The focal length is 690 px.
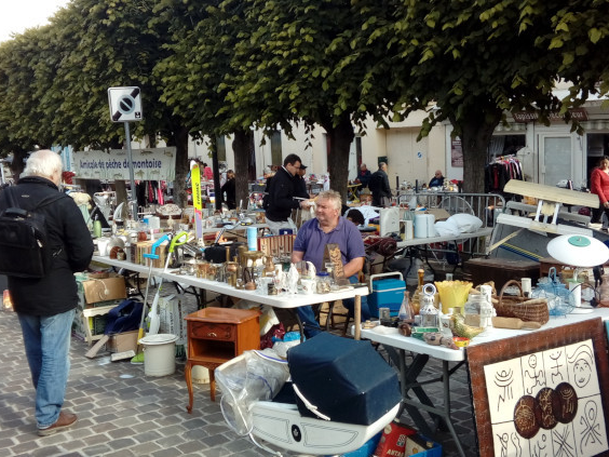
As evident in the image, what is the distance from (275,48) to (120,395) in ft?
21.8

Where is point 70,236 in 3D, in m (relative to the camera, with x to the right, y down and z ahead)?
(-1.62, 0.05, 4.74)

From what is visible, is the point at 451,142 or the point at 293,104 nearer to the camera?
the point at 293,104

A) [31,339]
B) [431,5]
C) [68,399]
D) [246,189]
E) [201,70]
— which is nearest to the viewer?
[31,339]

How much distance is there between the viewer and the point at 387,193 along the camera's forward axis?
17825 mm

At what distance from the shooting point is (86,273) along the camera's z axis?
7.98 metres

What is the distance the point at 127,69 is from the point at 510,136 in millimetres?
12649

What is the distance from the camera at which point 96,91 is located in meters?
14.4

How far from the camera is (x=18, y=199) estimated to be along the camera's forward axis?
15.3 ft

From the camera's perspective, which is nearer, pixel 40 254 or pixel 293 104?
pixel 40 254

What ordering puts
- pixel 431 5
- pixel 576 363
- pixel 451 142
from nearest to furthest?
pixel 576 363 → pixel 431 5 → pixel 451 142

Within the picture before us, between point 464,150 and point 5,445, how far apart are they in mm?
7129

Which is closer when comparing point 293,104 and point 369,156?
point 293,104

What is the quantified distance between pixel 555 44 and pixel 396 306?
3357 millimetres

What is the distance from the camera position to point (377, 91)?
9.74m

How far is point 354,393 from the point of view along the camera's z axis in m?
3.15

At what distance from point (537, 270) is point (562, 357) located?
5.41 ft

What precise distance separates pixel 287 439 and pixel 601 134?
17.8 meters

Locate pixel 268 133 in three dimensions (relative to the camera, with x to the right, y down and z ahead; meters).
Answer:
(-0.64, -1.67, 12.12)

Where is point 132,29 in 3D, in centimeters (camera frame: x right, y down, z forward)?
(-354, -408, 1410)

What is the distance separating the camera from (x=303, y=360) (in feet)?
10.9

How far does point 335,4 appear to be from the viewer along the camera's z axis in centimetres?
1026

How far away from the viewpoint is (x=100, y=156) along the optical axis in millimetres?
16693
